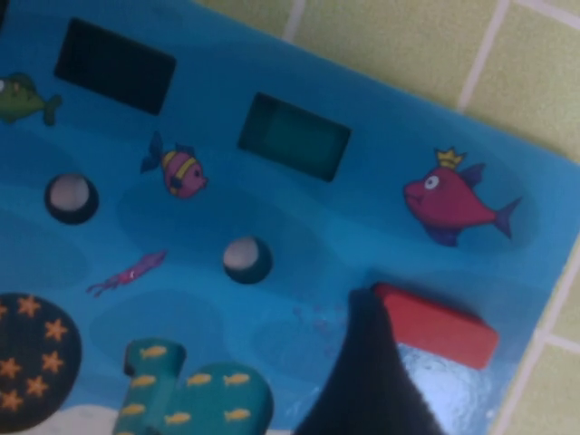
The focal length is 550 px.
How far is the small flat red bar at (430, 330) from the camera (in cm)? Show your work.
Actual span ~ 1.3 cm
Edges: (424, 349), (440, 303)
Span in pixels = sqrt((440 - 424)**2 + (349 - 303)**2) = 49 px
Depth = focal length * actual span / span in pixels = 550 * 1.3 / 49 = 14.6 cm
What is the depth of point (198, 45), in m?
0.140
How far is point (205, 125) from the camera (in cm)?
14.3
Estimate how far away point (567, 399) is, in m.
0.165
